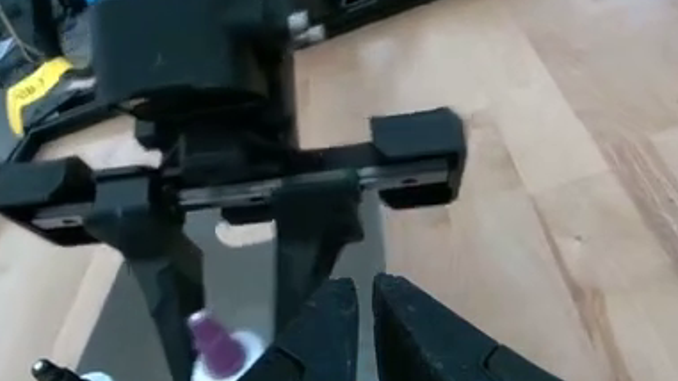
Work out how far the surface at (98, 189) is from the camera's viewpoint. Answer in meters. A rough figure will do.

Roughly 0.21 m.

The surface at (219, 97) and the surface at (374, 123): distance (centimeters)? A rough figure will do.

Roughly 6 cm.

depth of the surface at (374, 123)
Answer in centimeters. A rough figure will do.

Roughly 21 cm.

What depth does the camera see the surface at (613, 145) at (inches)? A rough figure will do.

Roughly 14 in.

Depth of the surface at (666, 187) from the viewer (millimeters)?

Roughly 313 mm.

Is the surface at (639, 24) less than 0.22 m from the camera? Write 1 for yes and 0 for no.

0

